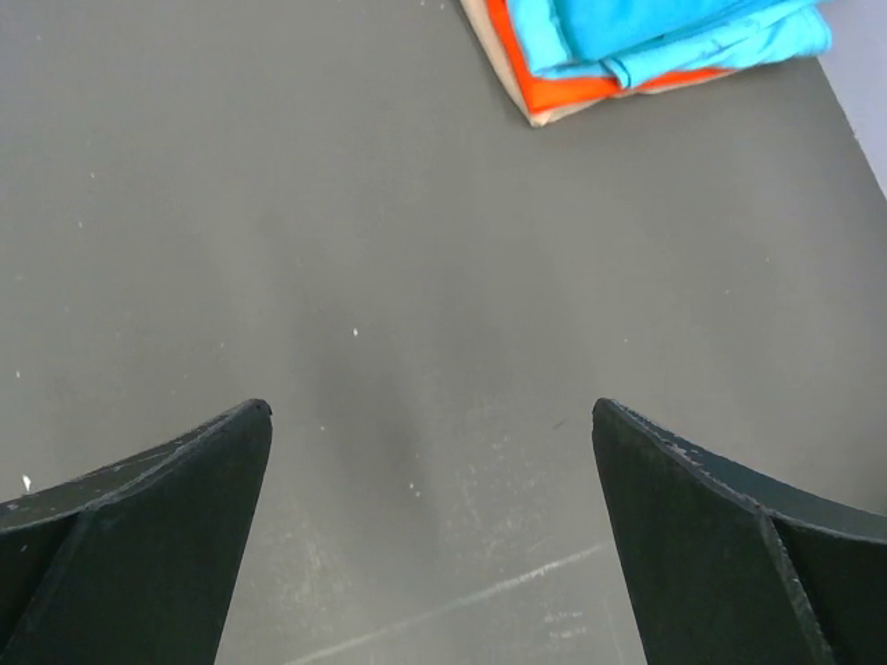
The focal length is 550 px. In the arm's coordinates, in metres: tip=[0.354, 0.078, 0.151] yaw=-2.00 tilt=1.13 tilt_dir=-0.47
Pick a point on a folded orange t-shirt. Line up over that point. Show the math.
Folded orange t-shirt: at (568, 89)
Going straight down, the gripper lands at: (407, 443)
Error right in the image ≈ 0.084 m
Error up in the image ≈ 0.190 m
Image right, in the arm's axes = (cos(yaw), sin(yaw)) = (cos(-2.00), sin(-2.00)) = (-0.416, -0.909)
Image up, in the arm's axes = (-sin(yaw), cos(yaw)) = (0.909, -0.416)
Move = error right × image right + error up × image up = 0.084 × (-0.416, -0.909) + 0.190 × (0.909, -0.416) = (0.138, -0.155) m
Target = tip + move = (0.354, 0.078) + (0.138, -0.155) = (0.492, -0.077) m
Distance to move = √(0.138² + (-0.155)²) = 0.208 m
Lined up to begin with (within 0.02 m)? 0.208 ≥ 0.02, so no
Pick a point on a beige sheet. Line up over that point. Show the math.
Beige sheet: at (495, 56)
Going straight down, the gripper lands at: (407, 443)
Error right in the image ≈ 0.046 m
Error up in the image ≈ 0.223 m
Image right, in the arm's axes = (cos(yaw), sin(yaw)) = (cos(-2.00), sin(-2.00)) = (-0.416, -0.909)
Image up, in the arm's axes = (-sin(yaw), cos(yaw)) = (0.909, -0.416)
Move = error right × image right + error up × image up = 0.046 × (-0.416, -0.909) + 0.223 × (0.909, -0.416) = (0.184, -0.135) m
Target = tip + move = (0.354, 0.078) + (0.184, -0.135) = (0.538, -0.057) m
Distance to move = √(0.184² + (-0.135)²) = 0.228 m
Lined up to begin with (within 0.02 m)? 0.228 ≥ 0.02, so no
